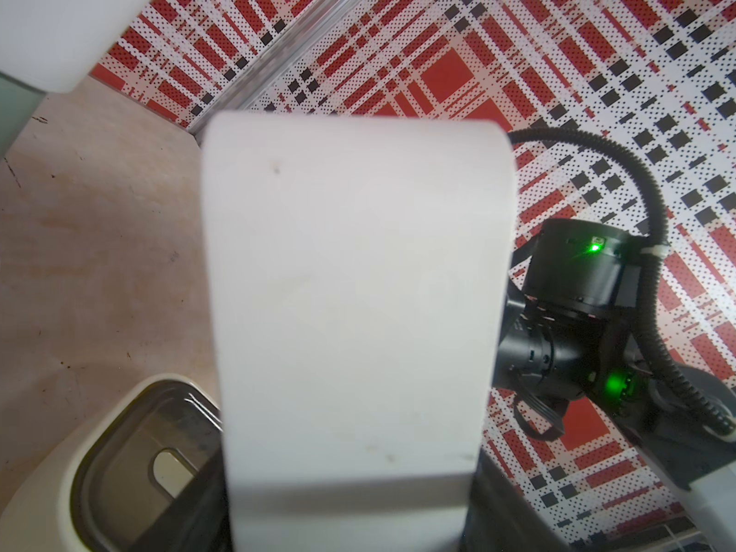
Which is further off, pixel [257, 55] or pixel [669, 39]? Pixel [257, 55] is further.
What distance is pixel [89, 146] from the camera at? Its depth is about 36.0 centimetres.
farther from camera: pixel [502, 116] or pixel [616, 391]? Pixel [502, 116], by depth.
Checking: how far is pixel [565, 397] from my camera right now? Somewhere near 22.5 centimetres.
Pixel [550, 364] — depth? 21.0 centimetres.
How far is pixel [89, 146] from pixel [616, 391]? Approximately 57.5 centimetres.
